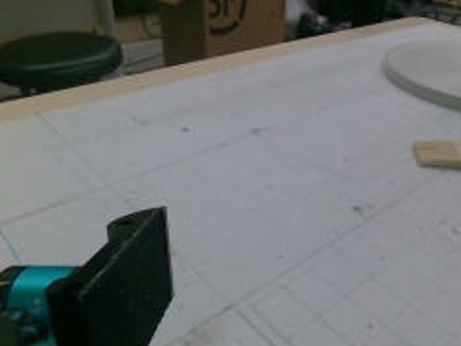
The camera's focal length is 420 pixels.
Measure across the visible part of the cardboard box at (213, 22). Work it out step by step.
Actual span ~ 54.1 cm
Edges: (162, 22), (283, 22)
Span in the image = 283 - 162 = 121 px
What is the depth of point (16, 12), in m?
1.612
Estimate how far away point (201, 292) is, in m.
0.202
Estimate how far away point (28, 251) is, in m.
0.216
